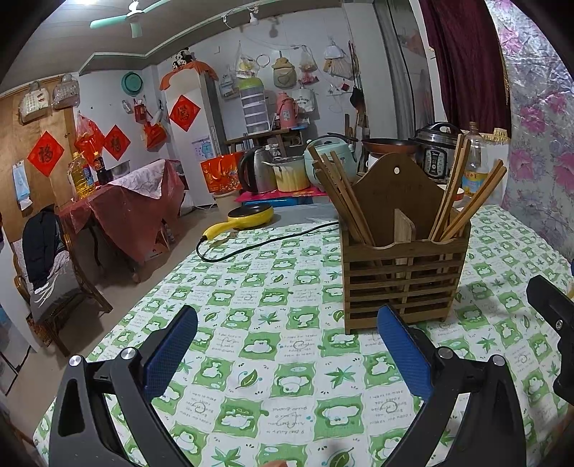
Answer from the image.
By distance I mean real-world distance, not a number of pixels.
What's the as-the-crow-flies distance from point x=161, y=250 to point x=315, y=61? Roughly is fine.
2405 mm.
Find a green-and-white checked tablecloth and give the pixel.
x=272, y=345
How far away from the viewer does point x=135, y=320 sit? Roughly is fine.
307 mm.
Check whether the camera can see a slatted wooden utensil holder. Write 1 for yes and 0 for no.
1
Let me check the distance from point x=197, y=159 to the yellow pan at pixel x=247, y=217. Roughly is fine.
2031 mm.
